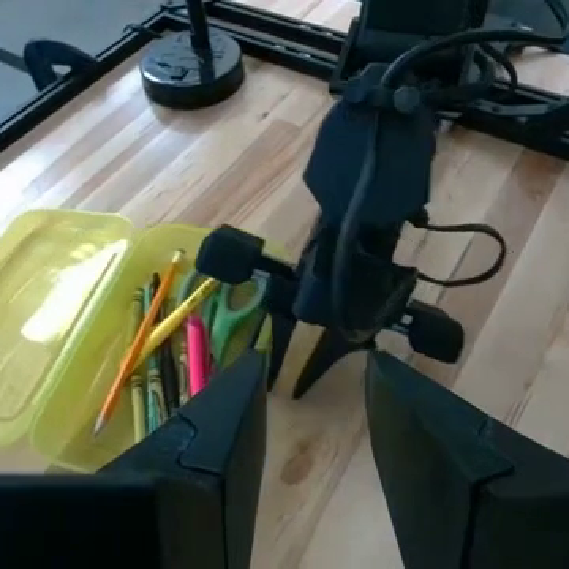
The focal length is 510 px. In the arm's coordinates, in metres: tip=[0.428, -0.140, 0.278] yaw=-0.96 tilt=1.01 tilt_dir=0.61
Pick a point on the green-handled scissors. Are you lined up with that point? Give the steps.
Green-handled scissors: at (228, 316)
Spot straight below the gripper: below the picture
Offset right in the picture ≈ -0.050 m
Offset up in the picture ≈ 0.179 m
Picture right, in the arm's axes = (cos(yaw), sin(yaw)) = (cos(-0.96), sin(-0.96)) = (0.574, -0.819)
Picture up, in the arm's axes = (-sin(yaw), cos(yaw)) = (0.819, 0.574)
Move = offset right × picture right + offset up × picture up = -0.050 × (0.574, -0.819) + 0.179 × (0.819, 0.574) = (0.118, 0.144) m
Target = tip + move = (0.428, -0.140) + (0.118, 0.144) = (0.546, 0.004) m
Length of the move = √(0.118² + 0.144²) = 0.186 m
Lined up (within 0.02 m)? 0.186 ≥ 0.02, so no
